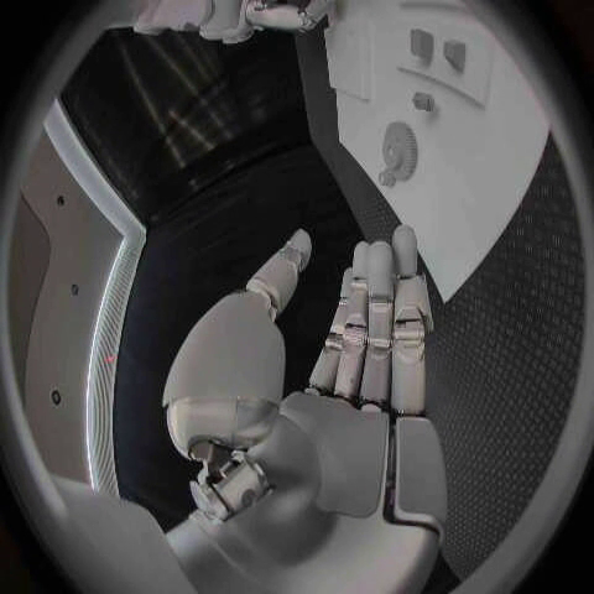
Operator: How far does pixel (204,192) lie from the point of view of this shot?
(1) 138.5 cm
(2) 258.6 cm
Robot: (1) 138.5 cm
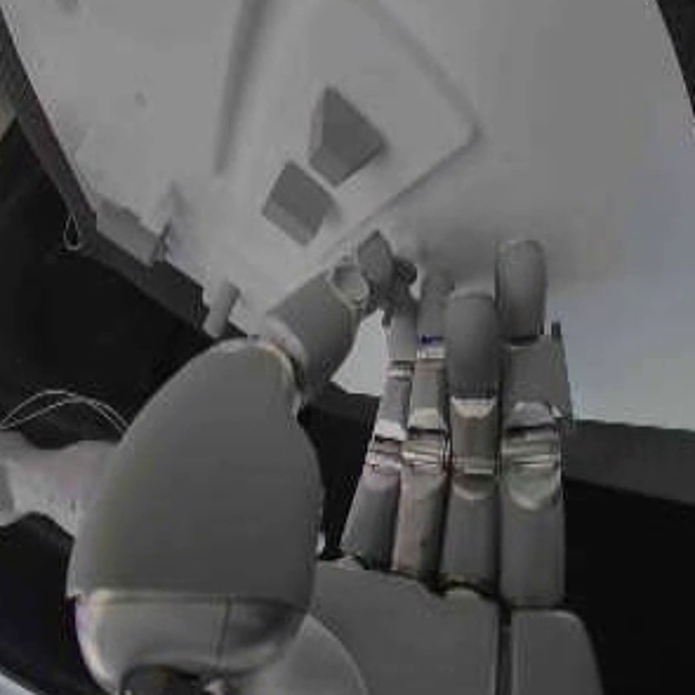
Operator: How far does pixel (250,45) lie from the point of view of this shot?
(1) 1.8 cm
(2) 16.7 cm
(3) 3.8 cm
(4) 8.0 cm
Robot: (4) 8.0 cm
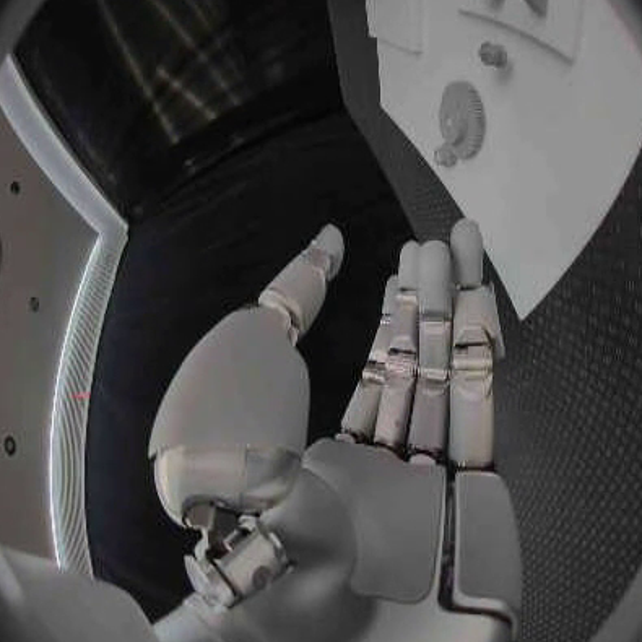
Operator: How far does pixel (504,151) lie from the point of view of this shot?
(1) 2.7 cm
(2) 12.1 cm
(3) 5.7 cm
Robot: (2) 12.1 cm
